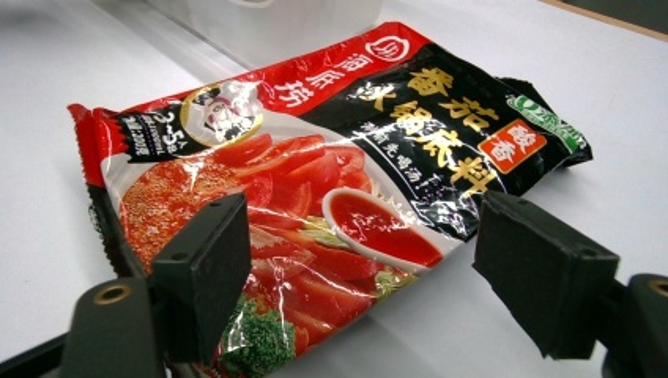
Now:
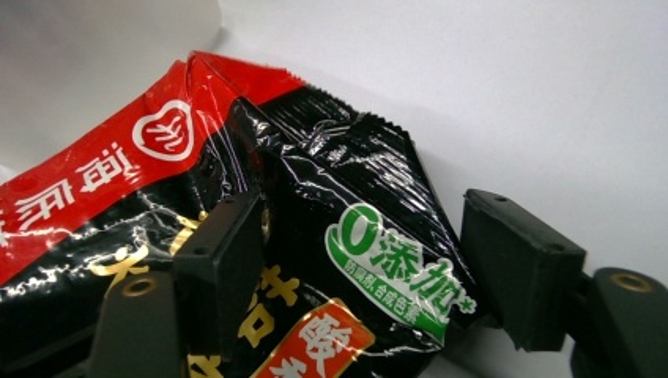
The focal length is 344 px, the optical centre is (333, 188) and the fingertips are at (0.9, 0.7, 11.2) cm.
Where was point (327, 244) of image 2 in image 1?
[508, 103]
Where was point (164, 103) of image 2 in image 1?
[381, 37]
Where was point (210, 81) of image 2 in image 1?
[410, 33]
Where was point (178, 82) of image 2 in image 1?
[392, 29]
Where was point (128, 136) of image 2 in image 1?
[364, 49]
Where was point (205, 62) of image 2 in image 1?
[405, 26]
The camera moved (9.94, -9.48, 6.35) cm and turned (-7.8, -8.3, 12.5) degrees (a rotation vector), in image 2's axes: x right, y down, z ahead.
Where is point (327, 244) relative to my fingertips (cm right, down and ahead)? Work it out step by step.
Match in image 1: (508, 103)
Lens distortion: small
Corrected for the turn = (508, 103) rotated by (7.8, 8.3, -12.5) degrees = (556, -7)
Disparity in y = -7 - 244 = -251 px
Pixels from centre = -7 - 188 = -195 px
Depth = (focal length × move down - pixels from centre × move ahead) / disparity = (344 × (-9.48) - (-195) × 6.35) / (-251) = (-3261.12 - (-1238.25)) / (-251) = -2022.87 / (-251) = 8.1 cm
Right of the camera = (x - centre x) × depth / focal length = (327 - 333) × 8.1 / 344 = -0.1 cm
Down from the camera = (y - centre y) × depth / focal length = (244 - 188) × 8.1 / 344 = 1.3 cm
From the fingertips = (right, down, depth) - fingertips = (-0.1, 1.3, 8.1) - (0.9, 0.7, 11.2) = (-1.0, 0.6, -3.1) cm
Between the fingers? maybe
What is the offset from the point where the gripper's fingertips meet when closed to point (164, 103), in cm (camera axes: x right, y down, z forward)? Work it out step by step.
Match in image 1: (381, 37)
Lens distortion: small
Corrected for the turn = (381, 37) rotated by (7.8, 8.3, -12.5) degrees = (395, -41)
Disparity in x = 395 - 164 = 231 px
Pixels from centre = 395 - 333 = 62 px
Depth = (focal length × move right - pixels from centre × move ahead) / disparity = (344 × 9.94 - 62 × 6.35) / 231 = (3419.36 - 393.7) / 231 = 3025.66 / 231 = 13.1 cm
Right of the camera = (x - centre x) × depth / focal length = (164 - 333) × 13.1 / 344 = -6.4 cm
Down from the camera = (y - centre y) × depth / focal length = (103 - 188) × 13.1 / 344 = -3.2 cm
From the fingertips = (right, down, depth) - fingertips = (-6.4, -3.2, 13.1) - (0.9, 0.7, 11.2) = (-7.3, -3.9, 1.9) cm
Between the fingers? no
